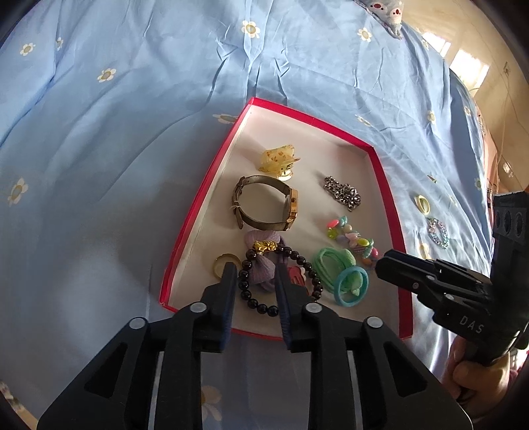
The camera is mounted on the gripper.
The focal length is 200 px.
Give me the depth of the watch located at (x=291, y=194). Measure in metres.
Looking through the camera, the watch located at (x=291, y=194) is about 0.180 metres away.
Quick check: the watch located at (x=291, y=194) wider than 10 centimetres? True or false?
False
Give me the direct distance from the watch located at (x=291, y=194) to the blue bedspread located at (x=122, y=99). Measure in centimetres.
The Euclidean distance from the watch located at (x=291, y=194) to the blue bedspread located at (x=122, y=99) measures 32.4 centimetres.
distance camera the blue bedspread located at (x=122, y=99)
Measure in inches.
The camera sees the blue bedspread located at (x=122, y=99) at a depth of 9.8 inches.
